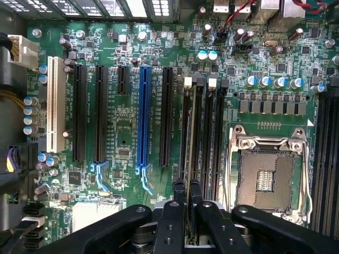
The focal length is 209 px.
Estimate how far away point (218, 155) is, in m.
0.193
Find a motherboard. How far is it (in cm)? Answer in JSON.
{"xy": [122, 133], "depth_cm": 19.8}
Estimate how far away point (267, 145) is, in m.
0.192
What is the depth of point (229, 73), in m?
0.191
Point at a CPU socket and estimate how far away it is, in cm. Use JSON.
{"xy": [265, 174], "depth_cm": 19.3}
